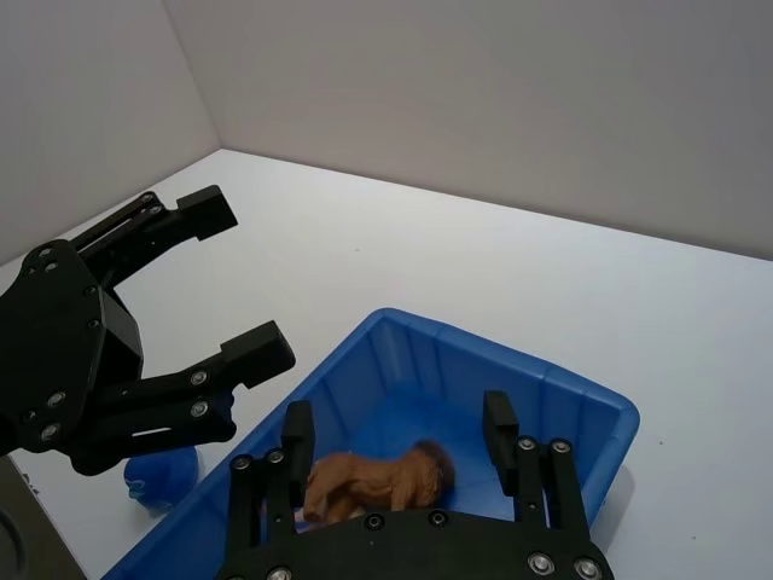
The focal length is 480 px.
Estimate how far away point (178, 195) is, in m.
0.73
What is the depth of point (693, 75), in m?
0.36
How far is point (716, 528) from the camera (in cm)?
25.9
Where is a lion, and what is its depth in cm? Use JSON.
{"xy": [381, 477], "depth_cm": 27.1}
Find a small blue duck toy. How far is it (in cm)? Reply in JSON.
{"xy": [163, 475], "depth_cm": 31.6}
